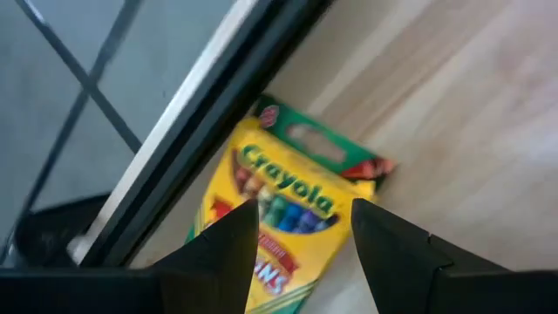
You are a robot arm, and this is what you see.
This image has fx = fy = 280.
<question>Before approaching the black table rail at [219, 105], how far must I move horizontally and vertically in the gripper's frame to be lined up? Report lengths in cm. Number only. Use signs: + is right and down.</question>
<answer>-3.9, -3.5</answer>
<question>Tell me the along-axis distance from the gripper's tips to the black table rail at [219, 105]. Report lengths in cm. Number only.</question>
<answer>3.3</answer>
